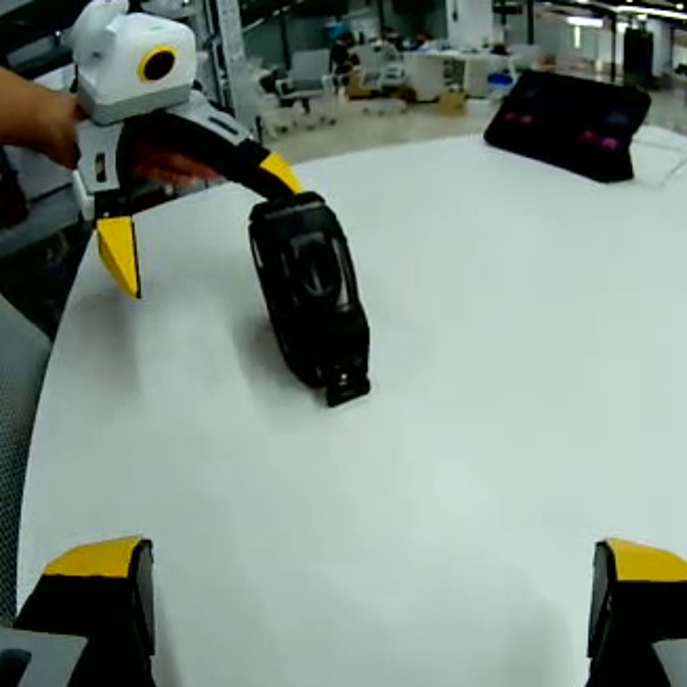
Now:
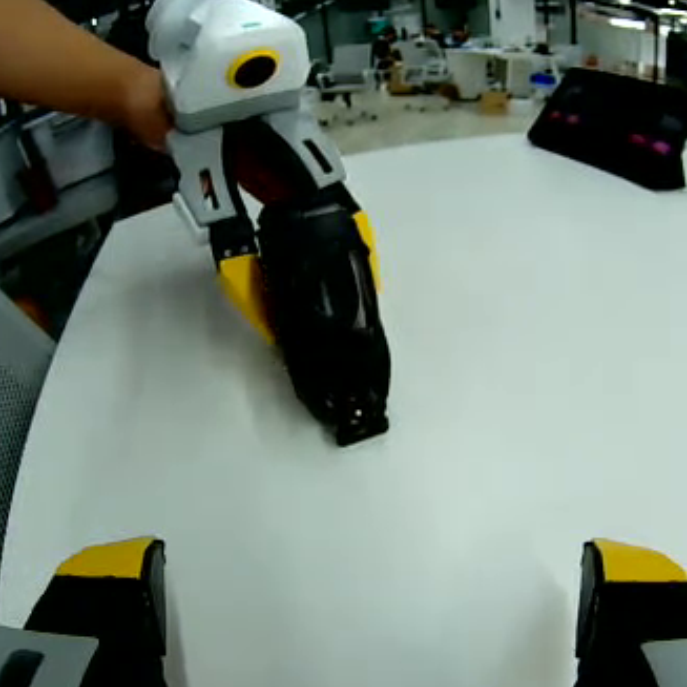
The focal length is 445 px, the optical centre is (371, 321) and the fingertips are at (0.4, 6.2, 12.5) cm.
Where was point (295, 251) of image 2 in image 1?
[286, 240]
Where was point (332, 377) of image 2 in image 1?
[320, 348]
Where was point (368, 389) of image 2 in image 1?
[353, 356]
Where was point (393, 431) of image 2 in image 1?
[376, 393]
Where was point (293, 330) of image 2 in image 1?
[286, 308]
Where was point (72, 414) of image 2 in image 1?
[74, 406]
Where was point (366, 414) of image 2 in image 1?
[351, 378]
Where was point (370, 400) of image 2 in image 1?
[355, 364]
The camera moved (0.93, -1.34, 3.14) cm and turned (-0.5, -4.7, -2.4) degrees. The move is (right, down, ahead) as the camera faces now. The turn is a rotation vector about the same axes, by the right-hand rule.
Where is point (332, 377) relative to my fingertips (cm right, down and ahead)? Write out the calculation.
Match in image 1: (320, 348)
Lens distortion: small
Corrected for the turn = (320, 348) rotated by (0.5, 4.7, 2.4) degrees = (356, 343)
Shift in y = 343 - 377 = -34 px
Pixels from centre = 343 - 321 = 22 px
Depth = (focal length * move down - pixels from centre * move ahead) / shift = (445 * (-1.34) - 22 * 3.14) / (-34) = (-596.3 - 69.08) / (-34) = -665.38 / (-34) = 19.6 cm
Right of the camera = (x - centre x) * depth / focal length = (332 - 371) * 19.6 / 445 = -1.7 cm
Down from the camera = (y - centre y) * depth / focal length = (377 - 321) * 19.6 / 445 = 2.5 cm
Offset = (right, down, depth) - fingertips = (-1.7, 2.5, 19.6) - (0.4, 6.2, 12.5) = (-2.1, -3.7, 7.1) cm
Is that point where the fingertips would close? no
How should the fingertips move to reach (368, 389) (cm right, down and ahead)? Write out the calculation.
Match in image 1: (353, 356)
Lens distortion: small
Corrected for the turn = (353, 356) rotated by (0.5, 4.7, 2.4) degrees = (388, 352)
Shift in y = 352 - 389 = -37 px
Pixels from centre = 352 - 321 = 31 px
Depth = (focal length * move down - pixels from centre * move ahead) / shift = (445 * (-1.34) - 31 * 3.14) / (-37) = (-596.3 - 97.34) / (-37) = -693.64 / (-37) = 18.7 cm
Right of the camera = (x - centre x) * depth / focal length = (368 - 371) * 18.7 / 445 = -0.1 cm
Down from the camera = (y - centre y) * depth / focal length = (389 - 321) * 18.7 / 445 = 2.9 cm
Offset = (right, down, depth) - fingertips = (-0.1, 2.9, 18.7) - (0.4, 6.2, 12.5) = (-0.5, -3.3, 6.2) cm
Is that point where the fingertips would close? no
